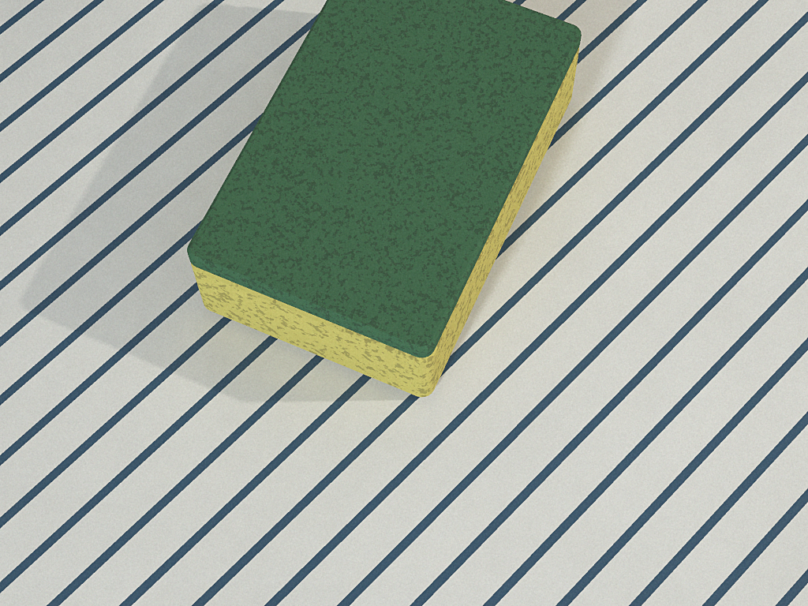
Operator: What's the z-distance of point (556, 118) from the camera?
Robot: About 444 mm.
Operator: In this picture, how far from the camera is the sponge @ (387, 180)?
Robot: About 409 mm.
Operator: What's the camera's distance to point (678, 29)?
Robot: About 469 mm.
